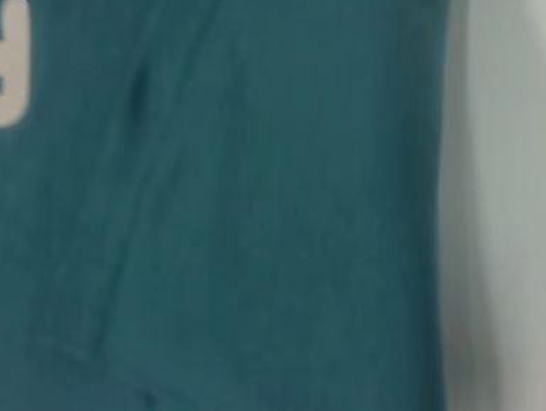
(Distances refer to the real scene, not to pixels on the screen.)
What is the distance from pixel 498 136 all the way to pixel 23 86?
0.164m

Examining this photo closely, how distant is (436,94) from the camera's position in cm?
24.7

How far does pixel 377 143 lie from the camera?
24.6 cm

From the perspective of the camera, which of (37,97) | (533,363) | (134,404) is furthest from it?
(37,97)

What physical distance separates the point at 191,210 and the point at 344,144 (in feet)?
0.171

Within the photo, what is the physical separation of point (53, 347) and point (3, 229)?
0.155 feet

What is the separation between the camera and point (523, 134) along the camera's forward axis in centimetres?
23.8

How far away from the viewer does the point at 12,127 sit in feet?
0.989

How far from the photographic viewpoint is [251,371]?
9.79 inches

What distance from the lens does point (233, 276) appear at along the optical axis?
0.256m

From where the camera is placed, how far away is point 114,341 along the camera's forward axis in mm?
268

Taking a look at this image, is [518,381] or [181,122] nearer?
[518,381]

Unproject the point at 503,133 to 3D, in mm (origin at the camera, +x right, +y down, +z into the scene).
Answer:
(63, -20, 240)

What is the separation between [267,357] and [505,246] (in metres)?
0.072

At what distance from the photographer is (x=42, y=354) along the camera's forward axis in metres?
0.281

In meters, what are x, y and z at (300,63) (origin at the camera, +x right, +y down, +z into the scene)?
(0.008, -0.042, 0.256)

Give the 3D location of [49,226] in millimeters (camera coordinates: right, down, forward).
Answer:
(-76, 7, 288)

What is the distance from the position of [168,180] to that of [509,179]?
0.333 feet

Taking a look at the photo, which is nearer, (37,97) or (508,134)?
(508,134)

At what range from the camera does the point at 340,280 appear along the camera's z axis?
243mm

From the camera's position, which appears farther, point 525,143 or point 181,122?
point 181,122

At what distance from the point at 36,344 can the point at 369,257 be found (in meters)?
0.117

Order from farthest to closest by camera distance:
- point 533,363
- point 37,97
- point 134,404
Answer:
point 37,97, point 134,404, point 533,363
